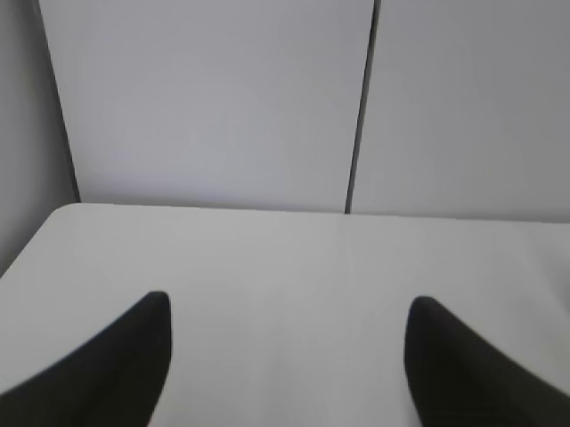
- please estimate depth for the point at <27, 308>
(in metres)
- Depth: 0.452 metres.
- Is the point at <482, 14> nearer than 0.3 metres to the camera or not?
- No
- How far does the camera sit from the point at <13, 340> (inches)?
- 16.4 inches or so.
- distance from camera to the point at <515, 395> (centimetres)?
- Maybe 7.5 centimetres.
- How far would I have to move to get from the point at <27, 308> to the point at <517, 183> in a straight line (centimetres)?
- Estimated: 63.5 centimetres.
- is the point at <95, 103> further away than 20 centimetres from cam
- Yes
